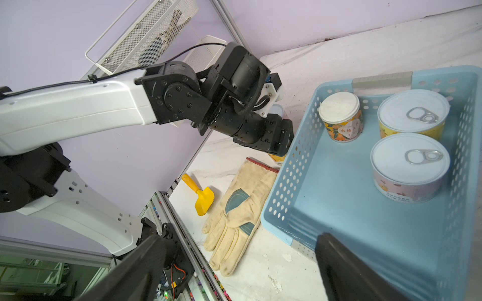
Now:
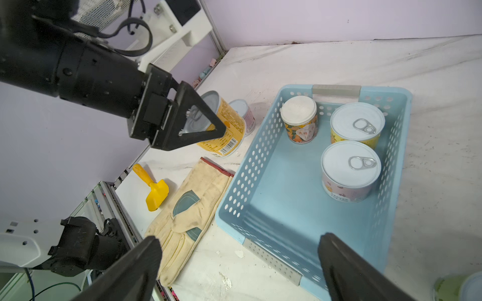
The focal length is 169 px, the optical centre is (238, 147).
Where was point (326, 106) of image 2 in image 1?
[371, 100]
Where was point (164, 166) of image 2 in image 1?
[208, 175]
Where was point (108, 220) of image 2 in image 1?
[165, 224]
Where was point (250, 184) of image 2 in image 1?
[293, 186]
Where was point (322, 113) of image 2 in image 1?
[367, 107]
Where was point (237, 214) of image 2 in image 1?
[282, 217]
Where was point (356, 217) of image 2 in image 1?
[422, 219]
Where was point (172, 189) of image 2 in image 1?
[217, 194]
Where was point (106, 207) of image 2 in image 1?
[162, 213]
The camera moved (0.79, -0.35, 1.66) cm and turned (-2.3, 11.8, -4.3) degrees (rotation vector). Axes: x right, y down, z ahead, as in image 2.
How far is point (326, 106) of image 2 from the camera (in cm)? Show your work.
In image 1: (371, 100)
Lens distortion: small
With the camera's turn undone = (371, 100) rotated by (2.3, -11.8, 4.3) degrees = (326, 107)
Parallax in y = 107 - 106 = 1 px, too small to triangulate
Depth ≈ 34.4 cm
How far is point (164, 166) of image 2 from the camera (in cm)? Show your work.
In image 1: (208, 175)
Lens distortion: small
With the camera's turn undone = (208, 175) rotated by (2.3, -11.8, 4.3) degrees = (169, 166)
Parallax in x = 169 - 164 = 5 px, too small to triangulate
Depth ≈ 52.4 cm
